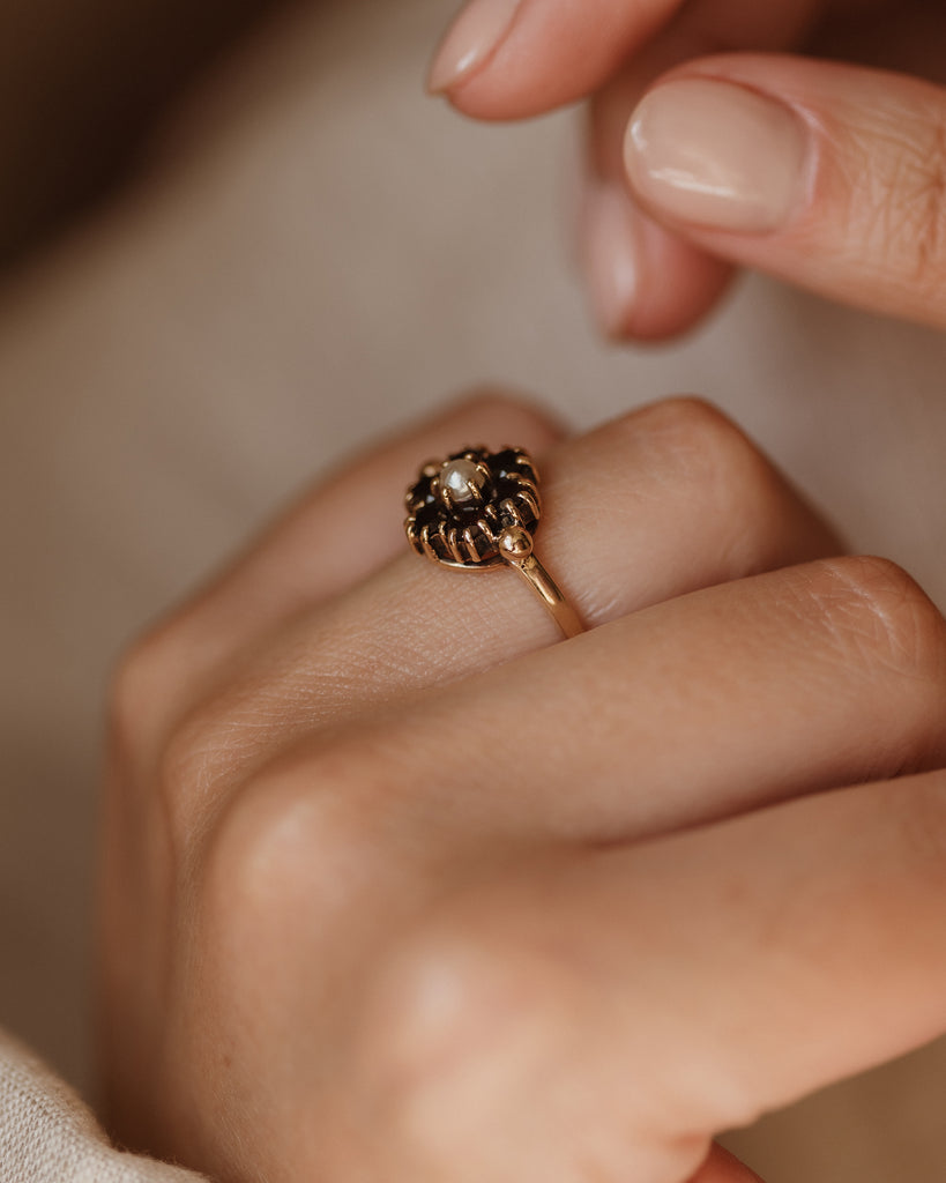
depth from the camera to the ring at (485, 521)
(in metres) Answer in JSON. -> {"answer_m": 0.122}
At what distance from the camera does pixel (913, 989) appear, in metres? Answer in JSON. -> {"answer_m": 0.100}
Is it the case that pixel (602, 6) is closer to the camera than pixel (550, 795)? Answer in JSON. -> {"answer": false}
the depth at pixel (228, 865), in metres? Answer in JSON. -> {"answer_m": 0.108}
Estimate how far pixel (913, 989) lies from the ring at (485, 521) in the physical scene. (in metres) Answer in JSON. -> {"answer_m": 0.045}
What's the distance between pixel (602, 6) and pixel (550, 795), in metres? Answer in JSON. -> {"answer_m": 0.066}
